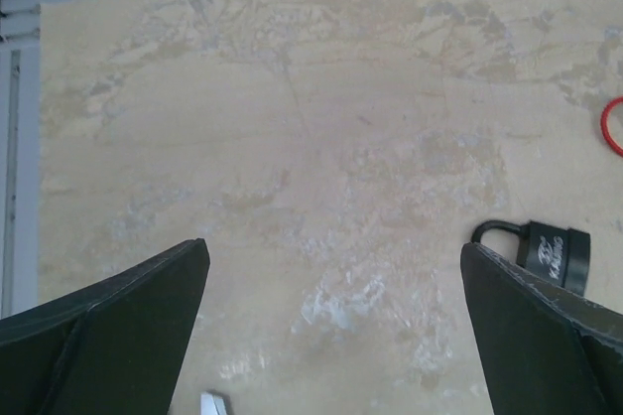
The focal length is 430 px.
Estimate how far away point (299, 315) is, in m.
0.327
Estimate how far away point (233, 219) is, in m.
0.350
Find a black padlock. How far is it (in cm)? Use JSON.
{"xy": [555, 248], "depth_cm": 32.7}
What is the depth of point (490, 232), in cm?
35.4
